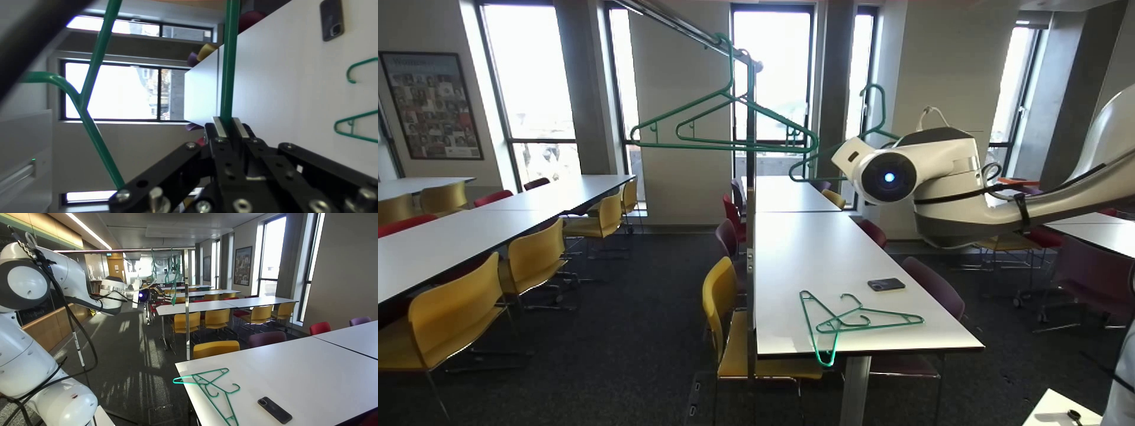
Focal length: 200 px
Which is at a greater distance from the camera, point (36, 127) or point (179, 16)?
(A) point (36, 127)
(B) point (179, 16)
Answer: B
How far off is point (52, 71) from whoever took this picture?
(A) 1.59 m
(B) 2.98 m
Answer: B
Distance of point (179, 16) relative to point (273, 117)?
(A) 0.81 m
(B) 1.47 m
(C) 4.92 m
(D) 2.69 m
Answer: D
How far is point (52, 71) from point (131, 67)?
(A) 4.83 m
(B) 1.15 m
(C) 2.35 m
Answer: B
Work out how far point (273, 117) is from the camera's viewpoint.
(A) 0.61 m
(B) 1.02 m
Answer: B
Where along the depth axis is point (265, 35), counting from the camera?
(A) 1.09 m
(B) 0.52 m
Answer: A
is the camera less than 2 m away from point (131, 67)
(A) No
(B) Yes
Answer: A
